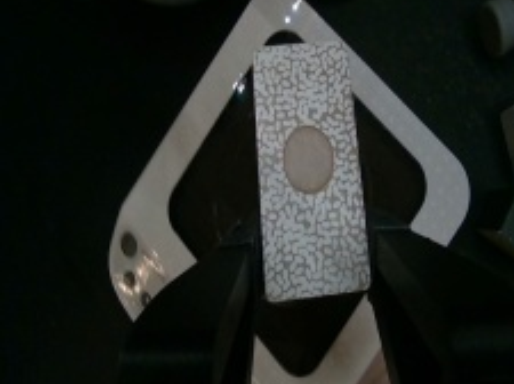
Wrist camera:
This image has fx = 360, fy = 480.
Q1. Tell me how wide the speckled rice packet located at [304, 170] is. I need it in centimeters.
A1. 3 cm wide.

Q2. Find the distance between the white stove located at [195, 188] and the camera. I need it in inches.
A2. Around 9 in.

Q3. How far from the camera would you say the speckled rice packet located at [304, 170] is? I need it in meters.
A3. Around 0.12 m.

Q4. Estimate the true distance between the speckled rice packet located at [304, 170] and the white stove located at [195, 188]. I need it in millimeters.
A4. About 127 mm.

